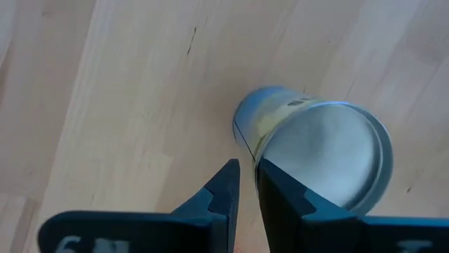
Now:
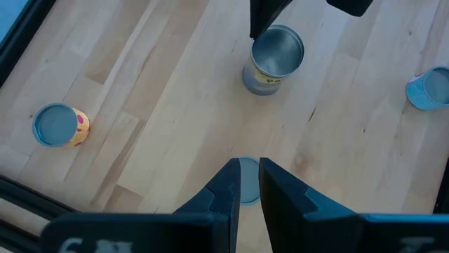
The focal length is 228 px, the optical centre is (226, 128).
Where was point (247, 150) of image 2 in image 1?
hidden
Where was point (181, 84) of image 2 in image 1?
[90, 132]
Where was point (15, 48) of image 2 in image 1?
out of view
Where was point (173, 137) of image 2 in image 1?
hidden
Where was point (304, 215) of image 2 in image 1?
on the gripper
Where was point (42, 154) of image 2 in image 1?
out of view
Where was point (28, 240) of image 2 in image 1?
out of view
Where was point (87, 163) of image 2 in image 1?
out of view
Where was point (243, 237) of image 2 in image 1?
out of view
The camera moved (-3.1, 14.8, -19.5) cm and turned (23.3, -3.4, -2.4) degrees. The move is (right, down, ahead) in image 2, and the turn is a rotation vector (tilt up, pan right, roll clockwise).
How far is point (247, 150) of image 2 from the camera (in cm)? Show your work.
Match in image 1: hidden, so can't triangulate
Depth by eye ≈ 36.2 cm
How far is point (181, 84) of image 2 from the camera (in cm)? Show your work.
Match in image 1: (90, 132)
Lens distortion: small
With the camera's turn undone = (90, 132) rotated by (-23.3, 3.4, 2.4) degrees = (95, 223)
Shift in y = 223 - 84 = 139 px
Pixels from centre = 223 - 128 = 95 px
Depth = (focal length × move down - pixels from centre × move ahead) / shift = (228 × 14.8 - 95 × (-19.5)) / 139 = (3374.4 - (-1852.5)) / 139 = 5226.9 / 139 = 37.6 cm
